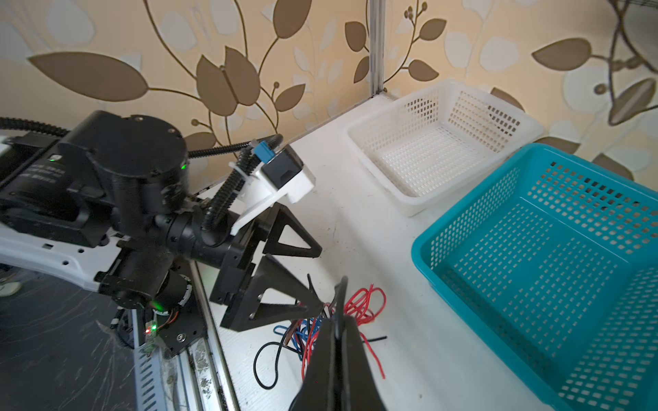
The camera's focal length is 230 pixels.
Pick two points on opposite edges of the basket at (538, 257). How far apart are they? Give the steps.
Real size ≈ 37.9 cm
Opposite edges: (534, 144), (534, 392)
Size in the image = 392 − 144 = 248 px
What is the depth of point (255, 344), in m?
0.393
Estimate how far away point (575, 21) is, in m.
0.375
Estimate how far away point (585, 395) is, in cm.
27.3
